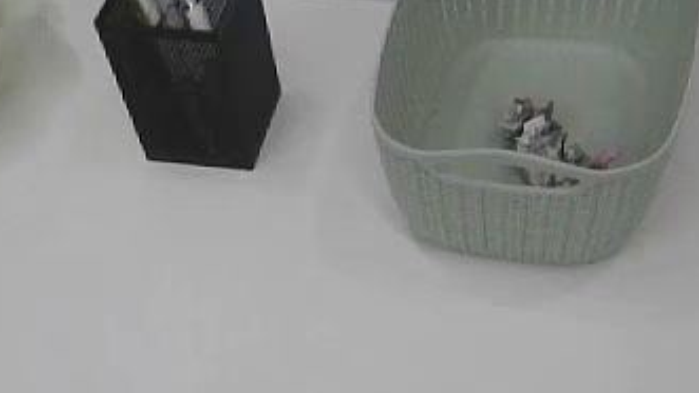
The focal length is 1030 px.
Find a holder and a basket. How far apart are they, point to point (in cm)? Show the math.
Holder: at (201, 89), depth ≈ 58.4 cm
Basket: at (571, 15), depth ≈ 64.8 cm
Difference in the image plane ≈ 23.2 cm
Depth difference = 64.8 - 58.4 = 6.4 cm
Total distance = √(difference in the image plane² + depth difference²) = √(23.2² + 6.4²) = 24.1 cm
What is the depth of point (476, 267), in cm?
57.1
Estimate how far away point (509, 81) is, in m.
0.649
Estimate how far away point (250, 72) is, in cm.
60.9
